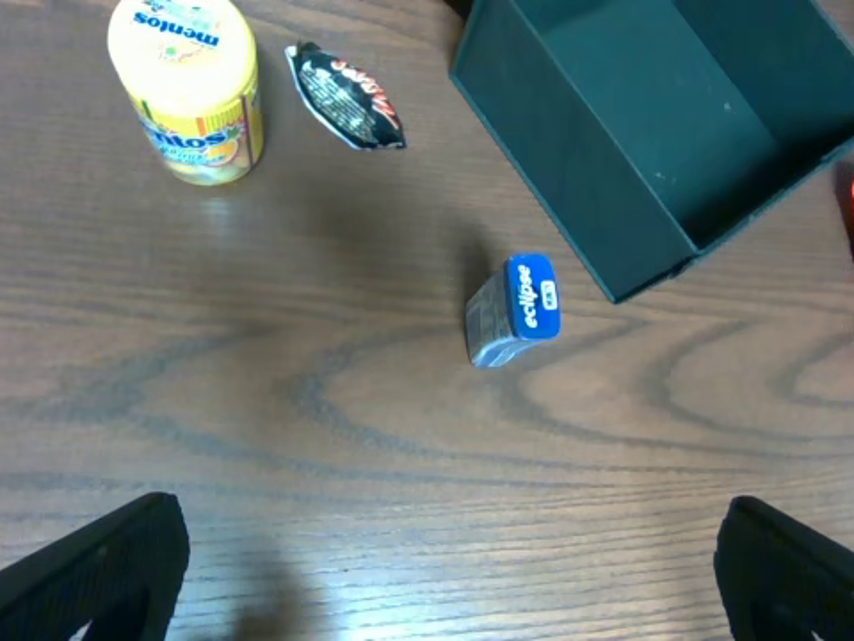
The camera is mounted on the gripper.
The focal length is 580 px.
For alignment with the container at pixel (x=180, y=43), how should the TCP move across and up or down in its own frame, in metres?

left 0.106 m, then up 0.071 m

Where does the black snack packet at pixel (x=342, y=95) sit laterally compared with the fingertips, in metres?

left 0.059 m

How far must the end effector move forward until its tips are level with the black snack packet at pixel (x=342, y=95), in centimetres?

about 27.7 cm

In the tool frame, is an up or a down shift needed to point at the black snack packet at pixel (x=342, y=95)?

up

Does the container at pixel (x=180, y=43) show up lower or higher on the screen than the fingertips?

higher

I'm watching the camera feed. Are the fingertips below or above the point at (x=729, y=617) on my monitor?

above

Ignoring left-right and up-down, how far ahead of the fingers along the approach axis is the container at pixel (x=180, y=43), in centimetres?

about 18.3 cm

